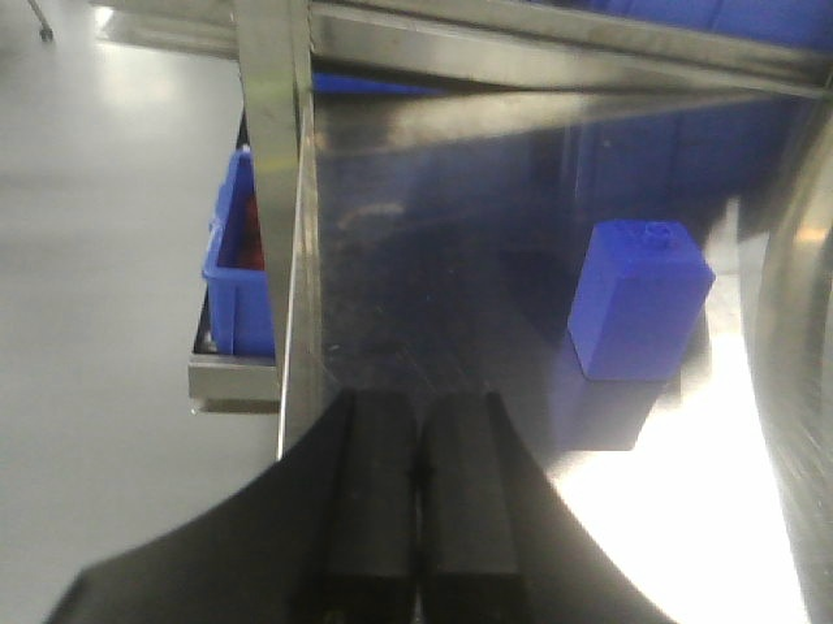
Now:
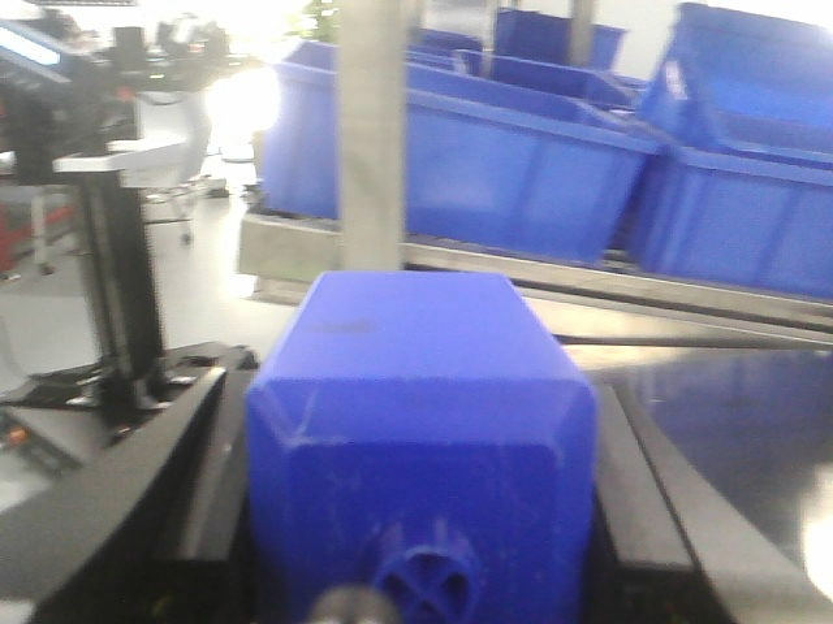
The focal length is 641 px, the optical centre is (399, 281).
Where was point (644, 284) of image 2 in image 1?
[589, 23]
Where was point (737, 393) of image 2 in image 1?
[682, 135]
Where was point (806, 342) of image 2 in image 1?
[753, 88]
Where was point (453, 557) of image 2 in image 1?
moved
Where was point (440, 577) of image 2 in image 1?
moved
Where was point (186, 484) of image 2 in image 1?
on the gripper
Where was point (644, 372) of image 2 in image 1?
[585, 117]
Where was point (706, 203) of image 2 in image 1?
out of view
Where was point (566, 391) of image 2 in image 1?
moved
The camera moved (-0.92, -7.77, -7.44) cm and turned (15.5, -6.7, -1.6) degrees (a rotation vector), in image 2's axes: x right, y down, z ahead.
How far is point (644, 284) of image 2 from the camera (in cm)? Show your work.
In image 1: (589, 23)
Lens distortion: small
With the camera's turn undone = (589, 23) rotated by (-15.5, 6.7, 1.6) degrees = (663, 209)
Disparity in y = 209 - 284 = -75 px
Pixels from centre = 209 - 281 = -72 px
Depth = (focal length * move down - pixels from centre * move ahead) / disparity = (641 * (-7.77) - (-72) * (-7.44)) / (-75) = (-4980.57 - 535.68) / (-75) = -5516.25 / (-75) = 73.5 cm
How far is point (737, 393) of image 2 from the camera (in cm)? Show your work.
In image 1: (682, 135)
Lens distortion: small
With the camera's turn undone = (682, 135) rotated by (-15.5, 6.7, 1.6) degrees = (771, 317)
Disparity in y = 317 - 393 = -76 px
Pixels from centre = 317 - 281 = 36 px
Depth = (focal length * move down - pixels from centre * move ahead) / disparity = (641 * (-7.77) - 36 * (-7.44)) / (-76) = (-4980.57 - (-267.84)) / (-76) = -4712.73 / (-76) = 62.0 cm
